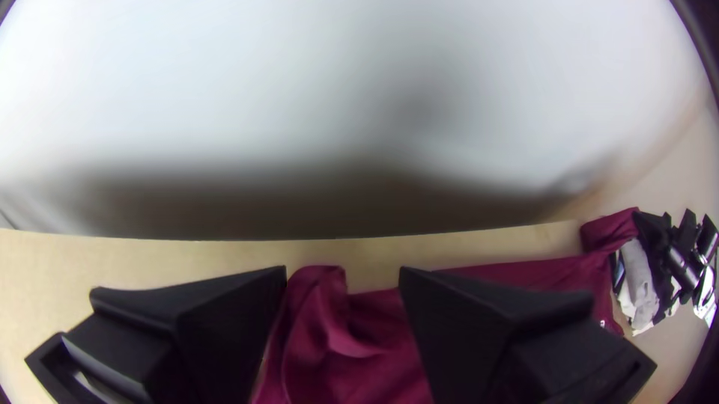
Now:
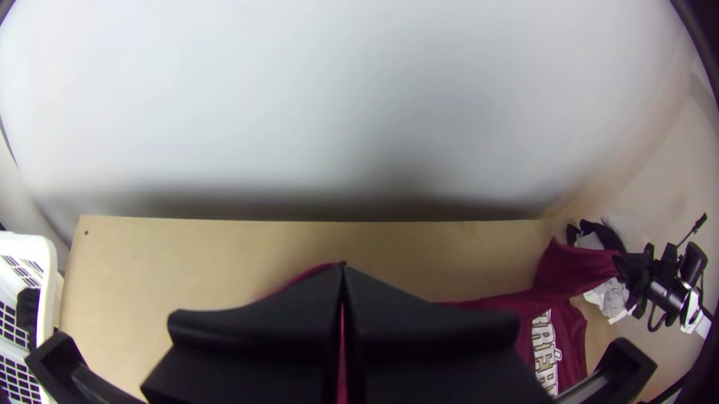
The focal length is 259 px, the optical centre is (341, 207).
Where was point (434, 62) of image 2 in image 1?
out of view
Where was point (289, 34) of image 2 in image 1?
out of view
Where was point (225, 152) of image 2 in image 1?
[182, 101]
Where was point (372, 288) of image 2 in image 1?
on the gripper
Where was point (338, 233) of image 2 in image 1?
[396, 257]
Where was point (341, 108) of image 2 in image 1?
[407, 25]
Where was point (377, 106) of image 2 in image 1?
[465, 34]
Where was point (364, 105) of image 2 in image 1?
[445, 28]
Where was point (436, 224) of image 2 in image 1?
[514, 230]
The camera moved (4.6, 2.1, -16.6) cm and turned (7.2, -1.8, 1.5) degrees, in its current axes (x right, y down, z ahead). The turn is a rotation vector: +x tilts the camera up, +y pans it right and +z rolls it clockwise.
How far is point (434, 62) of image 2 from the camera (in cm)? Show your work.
Same point in image 1: out of view, so can't triangulate
Estimated depth ≈ 27.7 cm
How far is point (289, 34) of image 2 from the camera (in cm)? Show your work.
Same point in image 1: out of view, so can't triangulate
Estimated depth ≈ 22.9 cm
